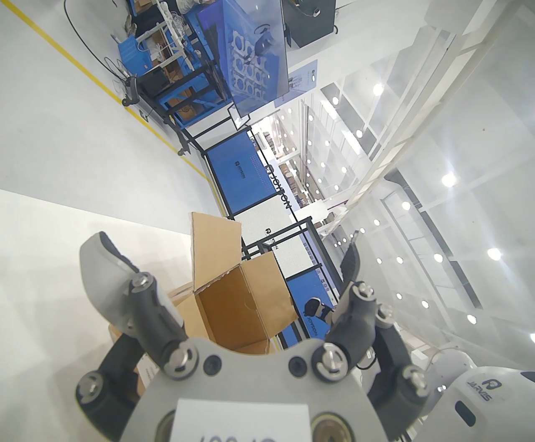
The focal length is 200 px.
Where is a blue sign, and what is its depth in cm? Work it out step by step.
Position in the image: (240, 172)
Endpoints: (218, 181), (261, 161)
Size in pixels = sqrt((261 - 218)^2 + (181 - 161)^2) = 47 px
Actual size: about 86.5 cm
Distance = focal length * actual size / size in pixels = 200 * 86.5 / 47 = 368.1 cm
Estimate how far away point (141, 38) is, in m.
2.407
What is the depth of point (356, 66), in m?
3.330
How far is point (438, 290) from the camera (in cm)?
504.7
